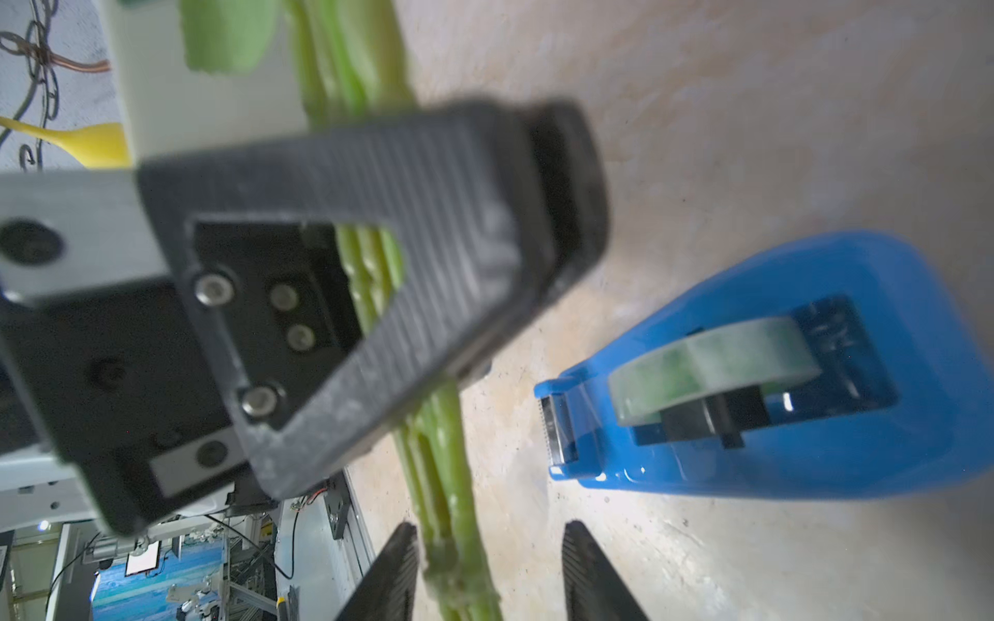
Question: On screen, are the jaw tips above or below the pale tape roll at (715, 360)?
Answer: Below.

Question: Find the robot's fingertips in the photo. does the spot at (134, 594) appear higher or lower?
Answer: Lower.

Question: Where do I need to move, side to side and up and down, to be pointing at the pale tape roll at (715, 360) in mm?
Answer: Right: 50 millimeters and up: 45 millimeters.

